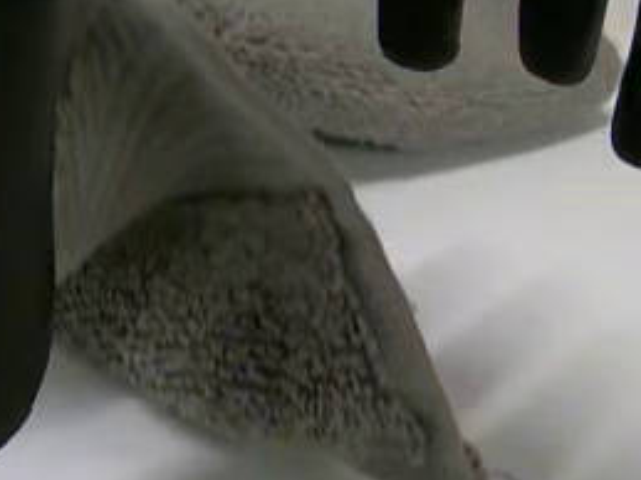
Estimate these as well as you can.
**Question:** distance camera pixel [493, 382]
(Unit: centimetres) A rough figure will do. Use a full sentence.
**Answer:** From the lens, pixel [493, 382] is about 28 centimetres away.

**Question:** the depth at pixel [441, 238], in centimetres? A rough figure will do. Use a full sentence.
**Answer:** The z-distance from the camera to pixel [441, 238] is 33 centimetres.

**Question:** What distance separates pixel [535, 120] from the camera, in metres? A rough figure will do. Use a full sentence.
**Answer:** Pixel [535, 120] is at a depth of 0.40 metres.

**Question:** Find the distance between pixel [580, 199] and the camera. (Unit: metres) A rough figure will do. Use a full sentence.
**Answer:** From the lens, pixel [580, 199] is about 0.37 metres away.

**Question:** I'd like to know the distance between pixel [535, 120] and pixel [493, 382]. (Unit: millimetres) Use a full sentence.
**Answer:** A straight line from pixel [535, 120] to pixel [493, 382] would be 154 millimetres long.

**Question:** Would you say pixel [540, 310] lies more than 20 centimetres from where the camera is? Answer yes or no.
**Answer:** Yes

